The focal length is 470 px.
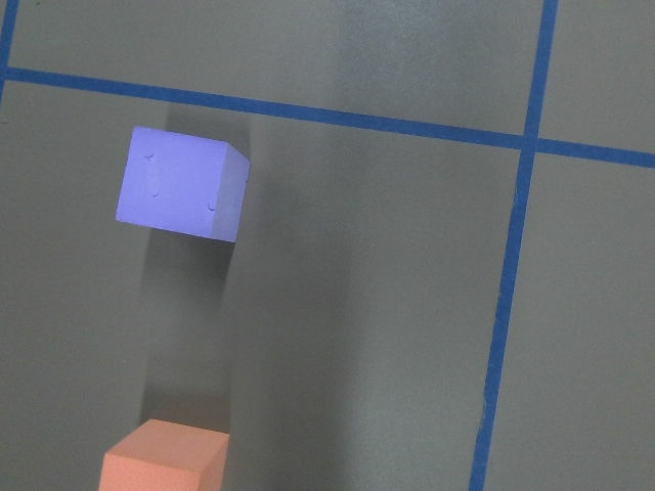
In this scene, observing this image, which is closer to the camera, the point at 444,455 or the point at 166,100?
the point at 444,455

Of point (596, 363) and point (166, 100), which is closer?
point (596, 363)

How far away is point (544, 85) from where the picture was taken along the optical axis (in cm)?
33.6

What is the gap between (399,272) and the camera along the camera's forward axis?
0.338 m

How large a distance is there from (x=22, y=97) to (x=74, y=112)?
44 mm

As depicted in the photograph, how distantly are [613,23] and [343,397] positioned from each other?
32.9cm

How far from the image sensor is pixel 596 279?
0.329m

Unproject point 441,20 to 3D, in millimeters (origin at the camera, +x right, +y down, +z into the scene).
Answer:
(83, -162, 342)

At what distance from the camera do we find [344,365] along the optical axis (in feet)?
1.108

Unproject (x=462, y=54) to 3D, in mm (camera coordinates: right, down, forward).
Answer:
(97, -137, 340)

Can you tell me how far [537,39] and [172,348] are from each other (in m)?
0.346

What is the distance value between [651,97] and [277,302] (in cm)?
30.2

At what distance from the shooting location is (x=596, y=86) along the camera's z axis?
33.4 centimetres

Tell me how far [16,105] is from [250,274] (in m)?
0.223

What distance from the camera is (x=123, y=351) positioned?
348 millimetres

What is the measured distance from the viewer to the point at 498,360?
0.332 m

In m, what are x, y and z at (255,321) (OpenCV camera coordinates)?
(-0.053, 0.057, 0.343)

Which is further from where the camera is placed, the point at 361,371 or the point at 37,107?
the point at 37,107

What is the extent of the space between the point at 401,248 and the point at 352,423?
0.130 metres

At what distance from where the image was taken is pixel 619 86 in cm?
33.3

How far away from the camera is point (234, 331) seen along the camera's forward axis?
34.4 centimetres
